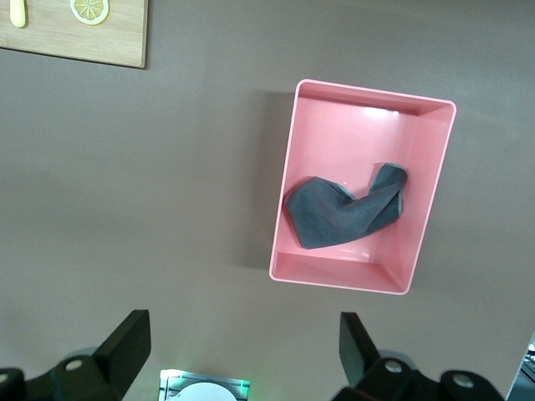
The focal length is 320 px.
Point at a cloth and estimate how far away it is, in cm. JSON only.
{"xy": [328, 216], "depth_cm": 58.1}
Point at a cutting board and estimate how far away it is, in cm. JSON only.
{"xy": [53, 32], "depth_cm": 52.4}
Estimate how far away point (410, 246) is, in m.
0.555
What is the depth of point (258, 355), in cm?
68.9
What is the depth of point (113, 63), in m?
0.542
